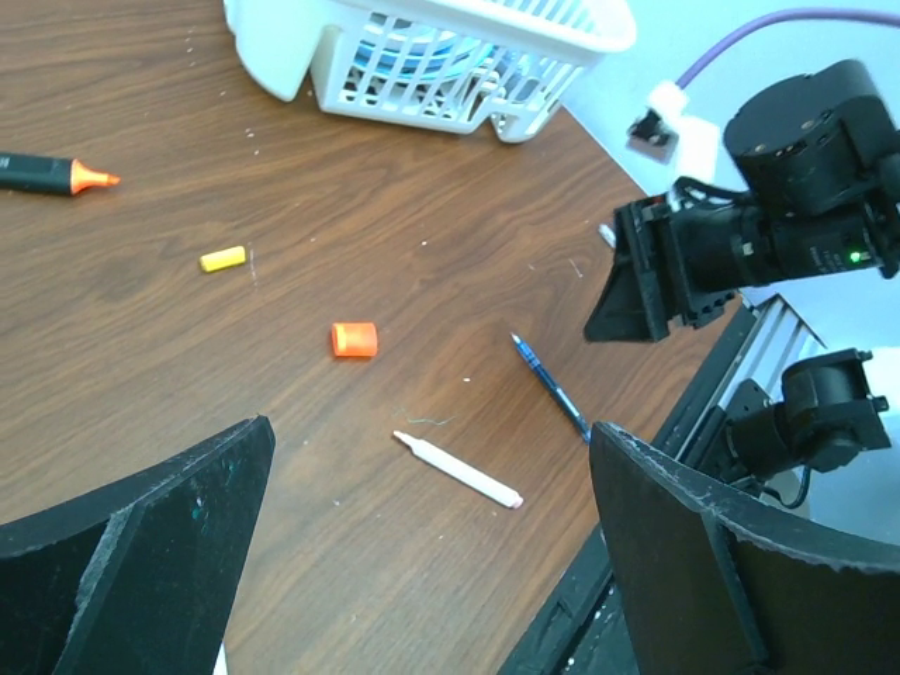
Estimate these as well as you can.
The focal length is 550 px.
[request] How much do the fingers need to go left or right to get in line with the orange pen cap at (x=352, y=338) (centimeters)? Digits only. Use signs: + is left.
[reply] +7.1
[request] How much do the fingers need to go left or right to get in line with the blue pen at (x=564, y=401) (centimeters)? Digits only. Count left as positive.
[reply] -10.4
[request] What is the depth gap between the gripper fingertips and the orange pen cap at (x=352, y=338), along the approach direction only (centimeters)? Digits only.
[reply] 19.9
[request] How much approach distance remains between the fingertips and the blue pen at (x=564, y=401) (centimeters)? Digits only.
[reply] 20.7
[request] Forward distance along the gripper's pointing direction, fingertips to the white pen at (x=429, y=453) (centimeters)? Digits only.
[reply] 13.1
